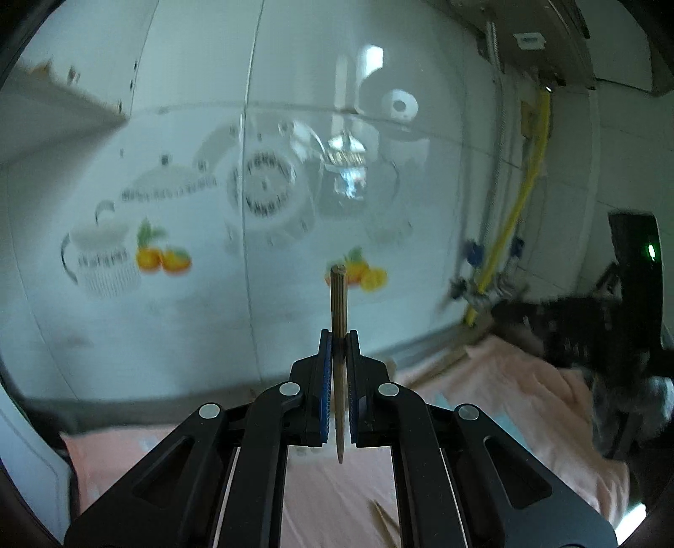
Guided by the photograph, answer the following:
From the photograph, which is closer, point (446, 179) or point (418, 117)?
point (418, 117)

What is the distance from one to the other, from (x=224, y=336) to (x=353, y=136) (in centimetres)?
28.6

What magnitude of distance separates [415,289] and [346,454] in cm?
30.0

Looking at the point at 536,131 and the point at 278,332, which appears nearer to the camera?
the point at 278,332

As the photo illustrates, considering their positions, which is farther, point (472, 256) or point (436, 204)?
point (472, 256)

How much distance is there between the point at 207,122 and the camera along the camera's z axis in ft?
0.651

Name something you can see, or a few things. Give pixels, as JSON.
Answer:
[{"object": "wooden chopstick", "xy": [338, 304]}]

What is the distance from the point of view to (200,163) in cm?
21.2

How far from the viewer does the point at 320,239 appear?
0.306m

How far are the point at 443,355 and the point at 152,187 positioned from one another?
1.827ft

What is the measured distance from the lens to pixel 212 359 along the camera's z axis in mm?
298

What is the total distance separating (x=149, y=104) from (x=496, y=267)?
649 mm

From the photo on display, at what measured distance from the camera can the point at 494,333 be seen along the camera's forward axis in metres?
0.584

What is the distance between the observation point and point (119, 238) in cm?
19.6

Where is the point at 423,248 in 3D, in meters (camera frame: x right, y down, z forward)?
(0.131, -0.037, 0.390)

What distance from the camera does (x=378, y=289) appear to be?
0.379 metres

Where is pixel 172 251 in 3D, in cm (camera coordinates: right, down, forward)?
(-17.4, -2.3, 23.0)

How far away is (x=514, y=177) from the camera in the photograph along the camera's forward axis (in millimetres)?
447
